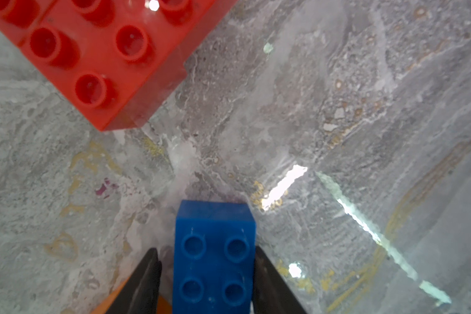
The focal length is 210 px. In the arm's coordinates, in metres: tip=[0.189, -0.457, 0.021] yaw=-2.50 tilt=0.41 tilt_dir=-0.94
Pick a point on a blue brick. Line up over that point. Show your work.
Blue brick: at (214, 278)
Spot straight below the gripper: (205, 256)
Gap right in the image ≈ 0.004 m
Gap up in the image ≈ 0.000 m
Image right, in the arm's axes = (cos(yaw), sin(yaw)) = (cos(-2.50), sin(-2.50)) = (-0.801, -0.598)
Image up, in the arm's axes = (-sin(yaw), cos(yaw)) = (0.598, -0.801)
Move = gap right * image right + gap up * image up = 0.004 * (-0.801, -0.598) + 0.000 * (0.598, -0.801) = (-0.003, -0.002) m
Goal = tip + move = (0.189, -0.457) + (-0.003, -0.002) = (0.186, -0.459) m
Length of the move = sqrt((-0.003)^2 + (-0.002)^2) = 0.004 m
Lined up already (within 0.02 m)? 0.004 < 0.02, so yes
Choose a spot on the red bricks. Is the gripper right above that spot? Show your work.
Red bricks: at (108, 34)
Spot straight below the gripper: (205, 256)
Gap right in the image ≈ -0.027 m
Gap up in the image ≈ 0.079 m
Image right, in the arm's axes = (cos(yaw), sin(yaw)) = (cos(-2.50), sin(-2.50)) = (-0.801, -0.598)
Image up, in the arm's axes = (-sin(yaw), cos(yaw)) = (0.598, -0.801)
Move = gap right * image right + gap up * image up = -0.027 * (-0.801, -0.598) + 0.079 * (0.598, -0.801) = (0.069, -0.047) m
Goal = tip + move = (0.189, -0.457) + (0.069, -0.047) = (0.258, -0.504) m
Length of the move = sqrt(0.069^2 + (-0.047)^2) = 0.083 m
Lined up (within 0.02 m)? 0.083 >= 0.02, so no
